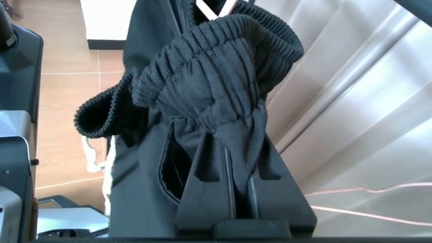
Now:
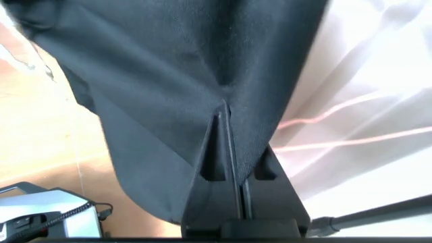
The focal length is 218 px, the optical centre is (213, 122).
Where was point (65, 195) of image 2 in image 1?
[94, 214]
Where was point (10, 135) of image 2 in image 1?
[50, 146]
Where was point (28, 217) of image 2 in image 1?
[58, 231]
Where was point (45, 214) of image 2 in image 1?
[75, 231]
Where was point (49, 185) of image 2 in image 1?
[78, 199]
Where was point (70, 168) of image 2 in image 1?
[98, 185]
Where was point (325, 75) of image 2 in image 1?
[363, 135]
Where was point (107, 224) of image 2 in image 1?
out of view
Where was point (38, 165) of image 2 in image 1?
[70, 178]
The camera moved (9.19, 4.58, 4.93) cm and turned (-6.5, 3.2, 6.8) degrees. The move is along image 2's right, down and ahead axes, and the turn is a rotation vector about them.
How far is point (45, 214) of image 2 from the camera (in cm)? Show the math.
Same point in image 1: (75, 231)
Lens distortion: small
Without the rotation = (75, 231) rotated by (6.5, -3.2, -6.8) degrees = (78, 220)
Shift in x = 78 - 45 = 33 px
Pixels from centre = 78 - 213 = -135 px
Depth = (focal length * move right - pixels from centre * move ahead) / shift = (218 * 9.19 - (-135) * 4.93) / 33 = (2003.42 - (-665.55)) / 33 = 2668.97 / 33 = 80.9 cm
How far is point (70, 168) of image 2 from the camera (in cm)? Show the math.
Same point in image 1: (98, 185)
Lens distortion: small
Without the rotation = (98, 185) rotated by (6.5, -3.2, -6.8) degrees = (93, 174)
Shift in x = 93 - 70 = 23 px
Pixels from centre = 93 - 213 = -120 px
Depth = (focal length * move right - pixels from centre * move ahead) / shift = (218 * 9.19 - (-120) * 4.93) / 23 = (2003.42 - (-591.6)) / 23 = 2595.02 / 23 = 112.8 cm
